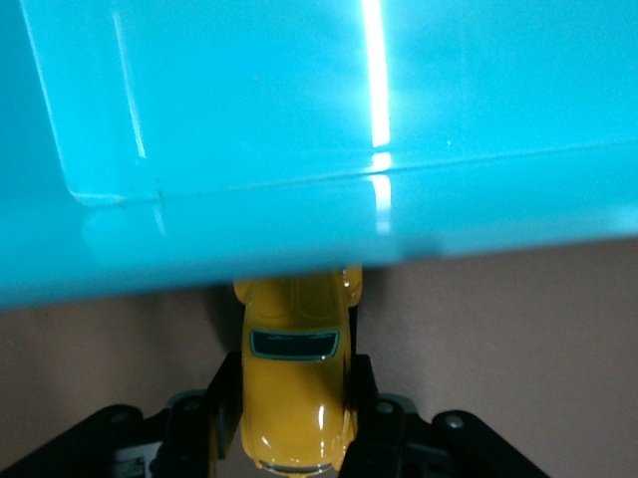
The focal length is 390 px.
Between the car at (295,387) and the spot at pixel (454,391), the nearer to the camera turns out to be the car at (295,387).
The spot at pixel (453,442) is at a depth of 3.9 in.
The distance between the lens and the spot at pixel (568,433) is 7.1 in.
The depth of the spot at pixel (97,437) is 4.0 in.
